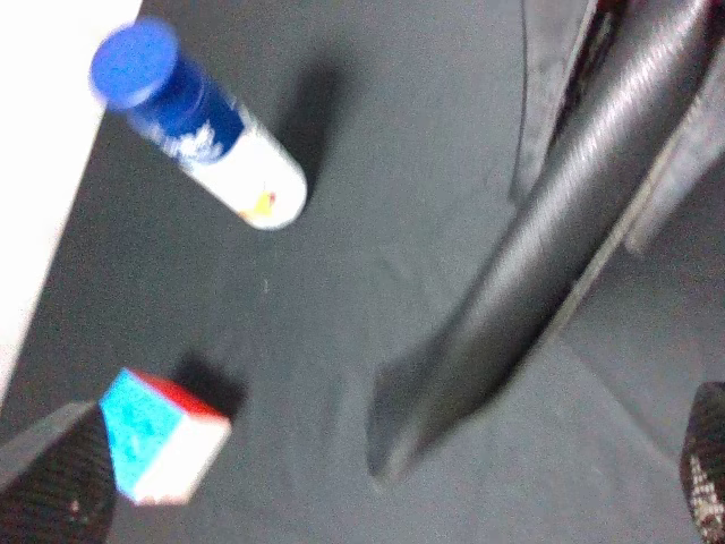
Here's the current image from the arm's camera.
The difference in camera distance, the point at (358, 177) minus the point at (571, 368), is eight centimetres.
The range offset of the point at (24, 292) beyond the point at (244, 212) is nine centimetres.
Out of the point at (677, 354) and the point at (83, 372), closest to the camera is the point at (677, 354).
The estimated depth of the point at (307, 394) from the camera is forty-five centimetres.
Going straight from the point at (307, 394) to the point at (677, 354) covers twenty-three centimetres.
